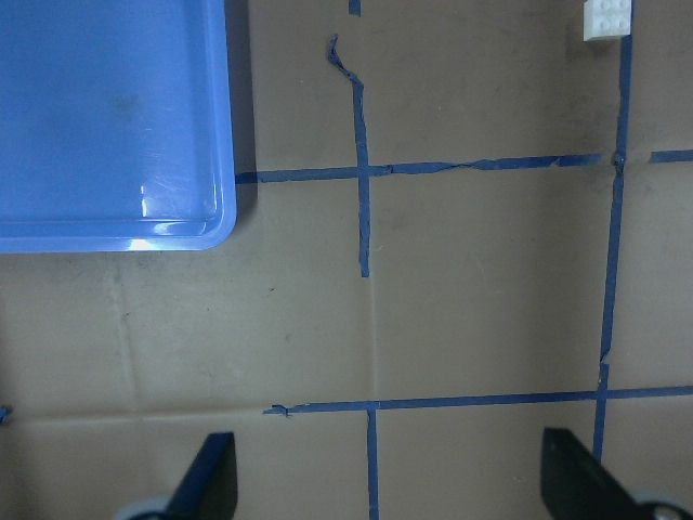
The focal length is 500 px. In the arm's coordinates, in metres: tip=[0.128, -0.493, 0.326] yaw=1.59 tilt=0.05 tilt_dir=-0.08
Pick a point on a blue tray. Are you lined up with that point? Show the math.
Blue tray: at (116, 154)
Spot straight below the gripper: (363, 263)
Error right in the image: about -0.227 m
Error up in the image: about 0.107 m
Image right, in the arm's axes = (cos(yaw), sin(yaw)) = (cos(1.59), sin(1.59)) = (-0.019, 1.000)
Image up, in the arm's axes = (-sin(yaw), cos(yaw)) = (-1.000, -0.019)
Move = error right * image right + error up * image up = -0.227 * (-0.019, 1.000) + 0.107 * (-1.000, -0.019) = (-0.103, -0.229) m
Target = tip + move = (0.128, -0.493) + (-0.103, -0.229) = (0.025, -0.722) m
Distance to move = sqrt((-0.103)^2 + (-0.229)^2) = 0.251 m
Lined up (within 0.02 m)? 0.251 >= 0.02, so no
